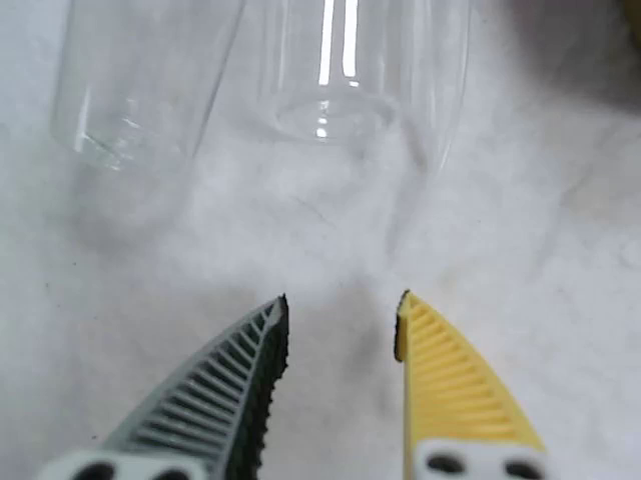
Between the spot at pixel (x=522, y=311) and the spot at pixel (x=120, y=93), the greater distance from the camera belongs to the spot at pixel (x=120, y=93).
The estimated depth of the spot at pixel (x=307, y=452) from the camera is 16.0 cm.
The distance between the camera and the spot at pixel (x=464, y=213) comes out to 15.8 cm.
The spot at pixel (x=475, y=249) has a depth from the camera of 15.6 cm.
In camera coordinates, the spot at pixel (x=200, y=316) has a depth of 16.9 cm.
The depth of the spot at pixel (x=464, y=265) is 15.6 cm.
